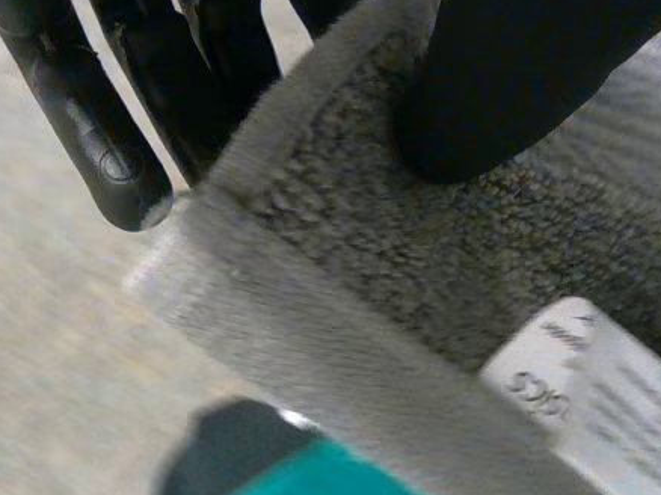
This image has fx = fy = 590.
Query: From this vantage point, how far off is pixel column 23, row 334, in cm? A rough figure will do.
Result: roughly 53cm
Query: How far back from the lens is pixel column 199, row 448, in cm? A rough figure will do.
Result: roughly 33cm
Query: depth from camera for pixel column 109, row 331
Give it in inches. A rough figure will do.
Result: roughly 22in
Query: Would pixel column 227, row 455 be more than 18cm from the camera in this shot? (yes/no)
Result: yes
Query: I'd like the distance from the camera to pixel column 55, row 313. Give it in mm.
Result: roughly 539mm
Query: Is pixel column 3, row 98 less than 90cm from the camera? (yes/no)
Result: yes
